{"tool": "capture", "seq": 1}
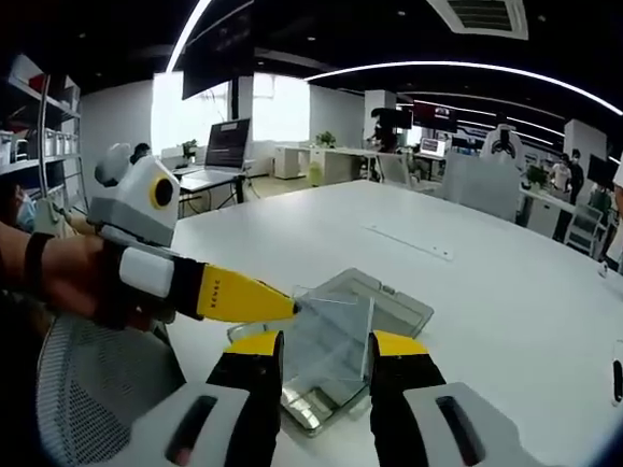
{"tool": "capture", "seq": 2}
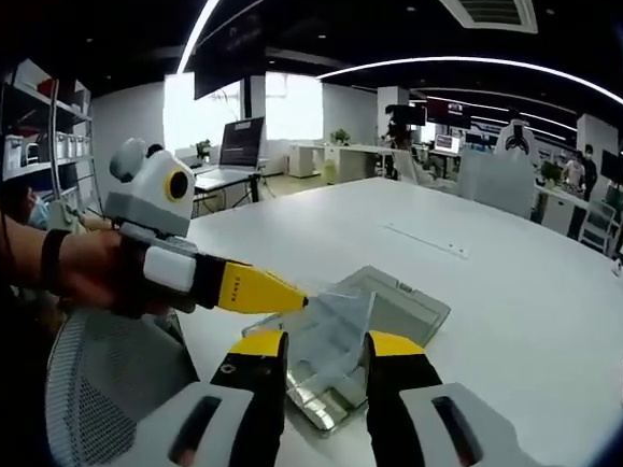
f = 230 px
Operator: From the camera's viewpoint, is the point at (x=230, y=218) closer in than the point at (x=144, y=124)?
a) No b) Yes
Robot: b
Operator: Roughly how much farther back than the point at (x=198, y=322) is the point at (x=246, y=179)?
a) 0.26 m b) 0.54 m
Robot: b
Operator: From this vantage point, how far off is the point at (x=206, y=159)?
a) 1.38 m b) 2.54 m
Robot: b
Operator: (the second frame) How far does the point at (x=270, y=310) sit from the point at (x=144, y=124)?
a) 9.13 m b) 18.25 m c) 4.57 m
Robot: c
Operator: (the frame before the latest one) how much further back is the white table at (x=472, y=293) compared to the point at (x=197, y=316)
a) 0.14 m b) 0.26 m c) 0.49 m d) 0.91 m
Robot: b
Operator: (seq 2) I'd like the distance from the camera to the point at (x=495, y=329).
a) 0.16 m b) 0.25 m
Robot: b
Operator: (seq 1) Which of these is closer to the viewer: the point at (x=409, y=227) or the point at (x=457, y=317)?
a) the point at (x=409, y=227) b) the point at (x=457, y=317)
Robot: b
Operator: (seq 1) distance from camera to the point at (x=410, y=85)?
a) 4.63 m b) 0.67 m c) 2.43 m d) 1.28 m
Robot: a
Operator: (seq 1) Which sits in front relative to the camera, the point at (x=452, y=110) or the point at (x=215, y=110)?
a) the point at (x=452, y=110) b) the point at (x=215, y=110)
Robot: a
